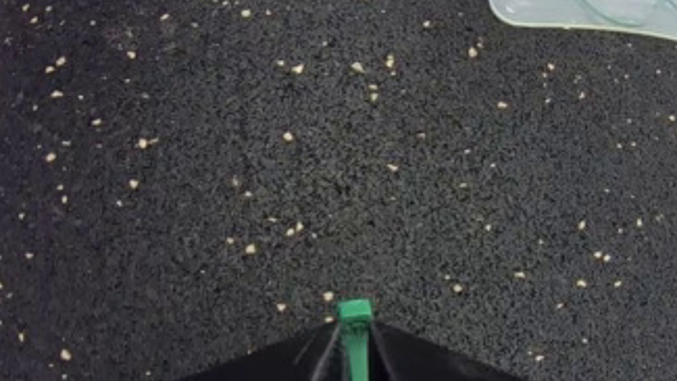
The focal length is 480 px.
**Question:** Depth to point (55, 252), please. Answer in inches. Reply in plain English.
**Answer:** Seen from the camera, point (55, 252) lies at a depth of 8.4 inches.

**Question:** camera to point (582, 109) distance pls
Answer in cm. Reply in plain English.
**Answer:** The camera sees point (582, 109) at a depth of 25.6 centimetres.

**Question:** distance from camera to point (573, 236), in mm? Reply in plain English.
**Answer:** In camera coordinates, point (573, 236) has a depth of 233 millimetres.

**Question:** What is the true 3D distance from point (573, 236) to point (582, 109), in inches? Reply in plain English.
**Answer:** A string stretched from point (573, 236) to point (582, 109) would measure 3.1 inches.

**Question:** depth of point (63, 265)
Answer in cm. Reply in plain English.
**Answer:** The distance from the camera to point (63, 265) is 21.1 centimetres.

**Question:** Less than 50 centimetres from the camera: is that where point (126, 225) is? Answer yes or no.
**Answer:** yes

